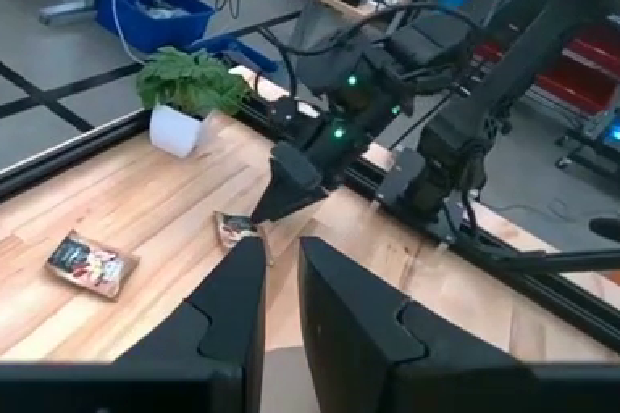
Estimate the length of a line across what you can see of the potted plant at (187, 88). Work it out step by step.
True size ~ 11.4 cm
Endpoints: (151, 122), (218, 61)
Size in the image = sqrt((218 - 151)**2 + (122 - 61)**2) = 91 px
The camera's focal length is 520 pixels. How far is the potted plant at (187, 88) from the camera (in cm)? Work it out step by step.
Distance from the camera = focal length * true size / size in the image = 520 * 11.4 / 91 = 65.1 cm
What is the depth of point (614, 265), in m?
0.637
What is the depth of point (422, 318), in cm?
6.8
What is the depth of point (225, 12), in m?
3.610
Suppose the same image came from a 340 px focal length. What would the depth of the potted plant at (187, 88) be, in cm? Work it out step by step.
Distance from the camera = focal length * true size / size in the image = 340 * 11.4 / 91 = 42.6 cm
